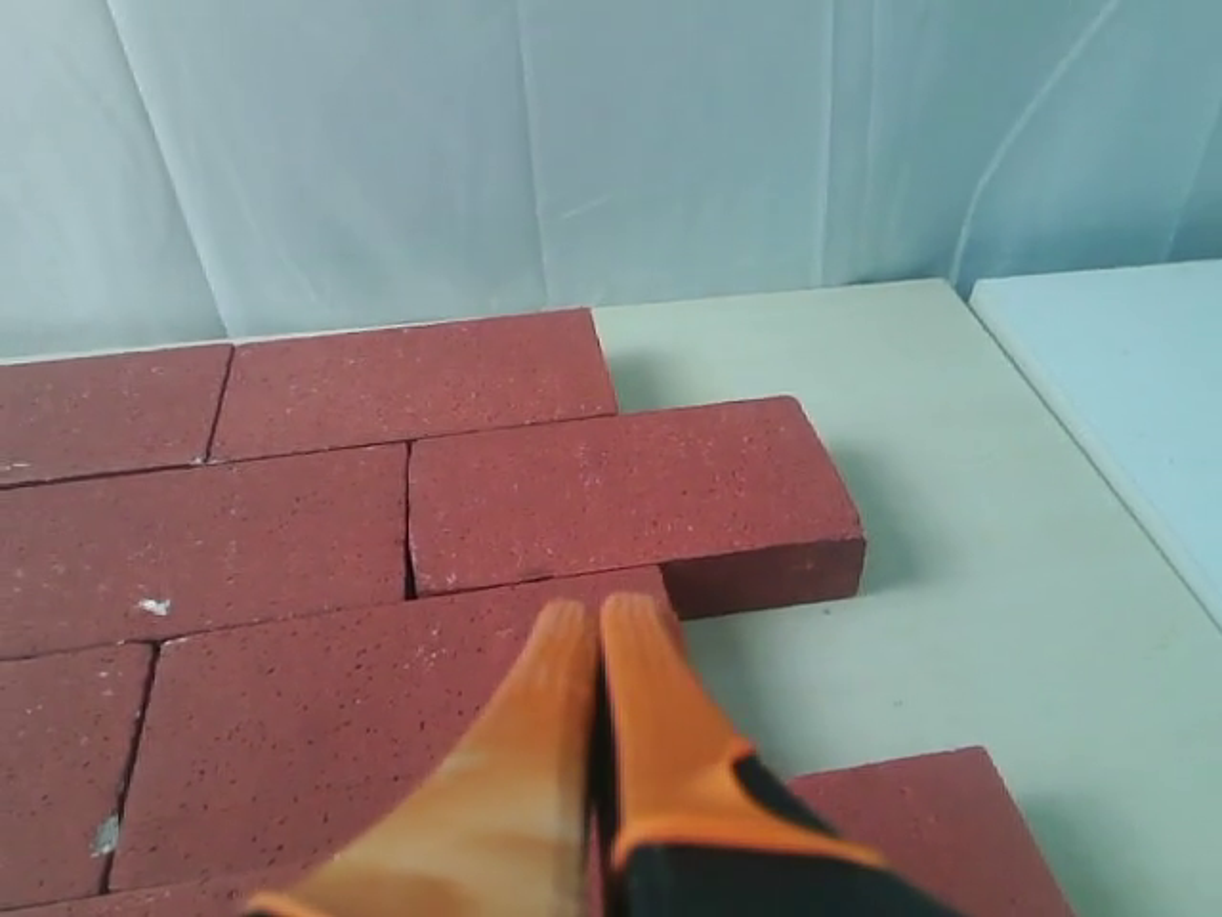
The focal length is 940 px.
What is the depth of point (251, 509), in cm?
50.6
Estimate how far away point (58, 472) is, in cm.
52.7
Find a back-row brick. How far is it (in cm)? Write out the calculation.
Position in the image: (728, 495)
Edges: (411, 544), (848, 494)
Apparent size = sqrt((848 - 411)^2 + (544 - 494)^2) = 440 px
Physical size ≈ 23.2 cm
Distance = focal length * physical size / apparent size = 940 * 23.2 / 440 = 49.6 cm
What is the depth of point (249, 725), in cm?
40.6
